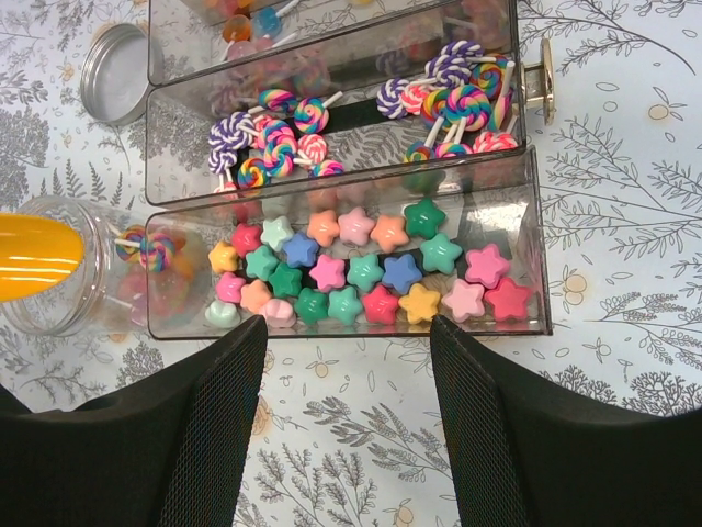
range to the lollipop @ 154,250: 291 mm
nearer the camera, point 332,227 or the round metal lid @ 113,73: point 332,227
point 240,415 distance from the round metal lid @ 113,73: 389 mm
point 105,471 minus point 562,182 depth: -181 mm
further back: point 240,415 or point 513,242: point 513,242
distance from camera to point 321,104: 288 mm
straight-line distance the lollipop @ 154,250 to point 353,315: 144 mm
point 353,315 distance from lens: 265 mm
